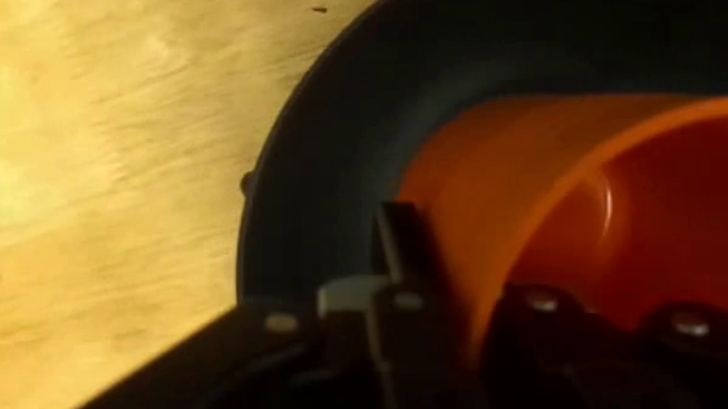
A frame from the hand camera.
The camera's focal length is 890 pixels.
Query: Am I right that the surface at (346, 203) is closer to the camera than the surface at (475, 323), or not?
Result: No
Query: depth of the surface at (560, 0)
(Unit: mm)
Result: 231
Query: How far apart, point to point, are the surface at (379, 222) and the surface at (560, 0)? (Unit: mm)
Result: 101
